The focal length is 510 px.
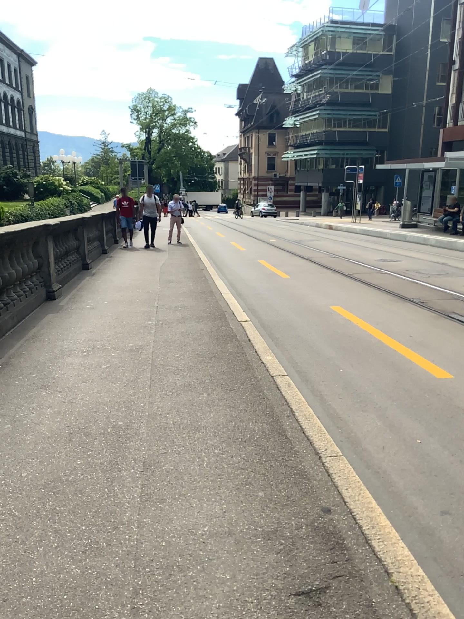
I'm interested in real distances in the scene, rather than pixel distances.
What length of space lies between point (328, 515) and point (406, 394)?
209cm

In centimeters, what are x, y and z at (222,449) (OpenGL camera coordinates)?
(-5, -86, -301)

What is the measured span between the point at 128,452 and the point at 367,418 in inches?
69.2

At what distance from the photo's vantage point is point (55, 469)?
2.76 metres

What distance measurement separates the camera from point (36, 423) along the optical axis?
131 inches

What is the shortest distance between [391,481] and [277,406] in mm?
1017

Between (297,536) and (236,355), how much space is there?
2.70 meters

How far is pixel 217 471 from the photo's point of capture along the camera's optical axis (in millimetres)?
2768

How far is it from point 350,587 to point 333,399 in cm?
219

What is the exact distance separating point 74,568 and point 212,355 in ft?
9.53

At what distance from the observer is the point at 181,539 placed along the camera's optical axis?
2209 millimetres

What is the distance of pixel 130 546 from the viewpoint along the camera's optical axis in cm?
215

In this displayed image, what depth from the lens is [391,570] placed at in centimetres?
204

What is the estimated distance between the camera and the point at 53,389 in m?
3.95

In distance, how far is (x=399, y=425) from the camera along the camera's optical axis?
142 inches

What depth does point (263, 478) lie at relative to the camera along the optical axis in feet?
8.85

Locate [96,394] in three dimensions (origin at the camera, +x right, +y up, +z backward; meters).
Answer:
(-1.01, -0.69, -3.84)

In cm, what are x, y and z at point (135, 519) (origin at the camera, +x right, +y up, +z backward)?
(-44, -99, -233)
